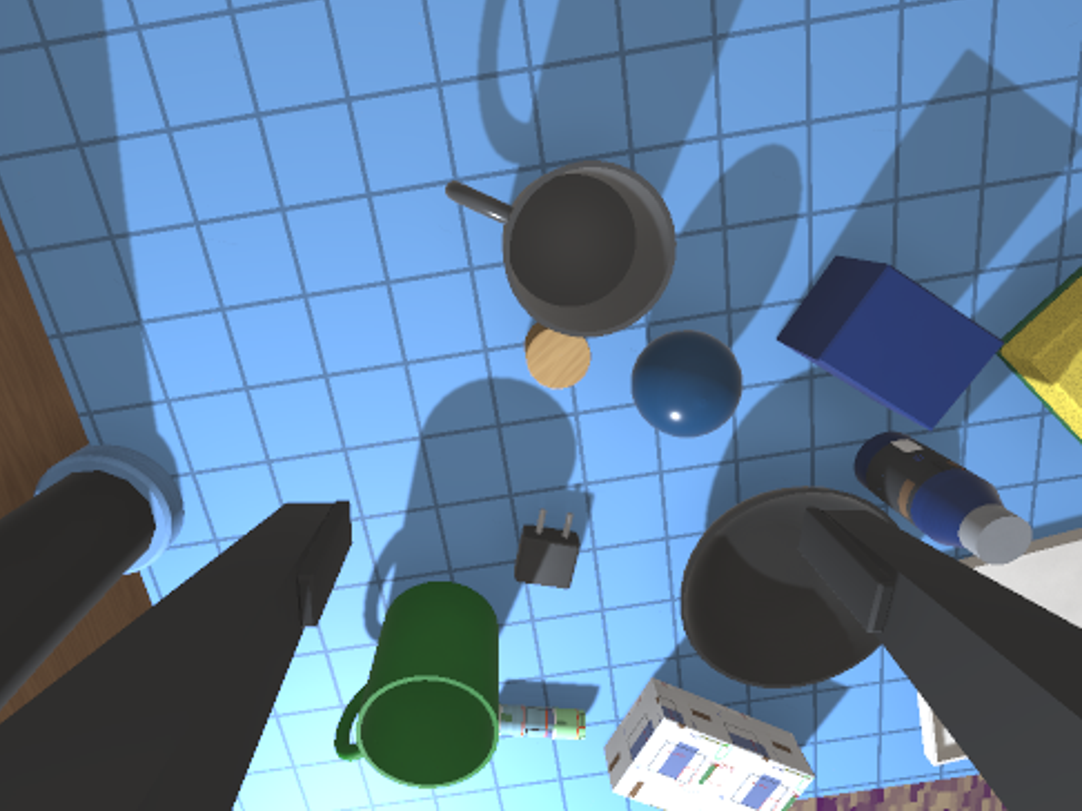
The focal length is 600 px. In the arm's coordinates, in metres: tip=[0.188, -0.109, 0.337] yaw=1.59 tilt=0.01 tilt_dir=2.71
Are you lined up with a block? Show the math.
Block: pixel (889, 339)
Where the gripper would land: (519, 288)
Gap right in the image ~ 0.208 m
Gap up in the image ~ -0.016 m
Image right, in the arm's axes = (cos(yaw), sin(yaw)) = (cos(1.59), sin(1.59)) = (-0.019, 1.000)
Image up, in the arm's axes = (-sin(yaw), cos(yaw)) = (-1.000, -0.019)
Move = gap right * image right + gap up * image up = 0.208 * (-0.019, 1.000) + (-0.016) * (-1.000, -0.019) = (0.012, 0.208) m
New position = tip + move = (0.188, -0.109) + (0.012, 0.208) = (0.200, 0.099) m
Distance to move = sqrt(0.012**2 + 0.208**2) = 0.208 m
Lined up (within 0.02 m)? 0.208 >= 0.02, so no
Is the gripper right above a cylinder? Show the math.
Cylinder: pixel (555, 357)
Where the gripper would land: (519, 288)
Gap right in the image ~ 0.022 m
Gap up in the image ~ -0.037 m
Image right, in the arm's axes = (cos(yaw), sin(yaw)) = (cos(1.59), sin(1.59)) = (-0.019, 1.000)
Image up, in the arm's axes = (-sin(yaw), cos(yaw)) = (-1.000, -0.019)
Move = gap right * image right + gap up * image up = 0.022 * (-0.019, 1.000) + (-0.037) * (-1.000, -0.019) = (0.037, 0.023) m
New position = tip + move = (0.188, -0.109) + (0.037, 0.023) = (0.225, -0.086) m
Distance to move = sqrt(0.037**2 + 0.023**2) = 0.044 m
Lined up (within 0.02 m)? 0.044 >= 0.02, so no
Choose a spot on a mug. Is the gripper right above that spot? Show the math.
Mug: pixel (582, 246)
Where the gripper would land: (519, 288)
Gap right in the image ~ 0.039 m
Gap up in the image ~ 0.027 m
Image right, in the arm's axes = (cos(yaw), sin(yaw)) = (cos(1.59), sin(1.59)) = (-0.019, 1.000)
Image up, in the arm's axes = (-sin(yaw), cos(yaw)) = (-1.000, -0.019)
Move = gap right * image right + gap up * image up = 0.039 * (-0.019, 1.000) + 0.027 * (-1.000, -0.019) = (-0.028, 0.038) m
New position = tip + move = (0.188, -0.109) + (-0.028, 0.038) = (0.160, -0.071) m
Distance to move = sqrt((-0.028)**2 + 0.038**2) = 0.047 m
Lined up (within 0.02 m)? 0.047 >= 0.02, so no
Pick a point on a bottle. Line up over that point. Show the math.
Bottle: pixel (940, 497)
Where the gripper would land: (519, 288)
Gap right in the image ~ 0.245 m
Gap up in the image ~ -0.105 m
Image right, in the arm's axes = (cos(yaw), sin(yaw)) = (cos(1.59), sin(1.59)) = (-0.019, 1.000)
Image up, in the arm's axes = (-sin(yaw), cos(yaw)) = (-1.000, -0.019)
Move = gap right * image right + gap up * image up = 0.245 * (-0.019, 1.000) + (-0.105) * (-1.000, -0.019) = (0.100, 0.247) m
New position = tip + move = (0.188, -0.109) + (0.100, 0.247) = (0.288, 0.138) m
Distance to move = sqrt(0.100**2 + 0.247**2) = 0.266 m
Lined up before moving (within 0.02 m)? 0.266 >= 0.02, so no
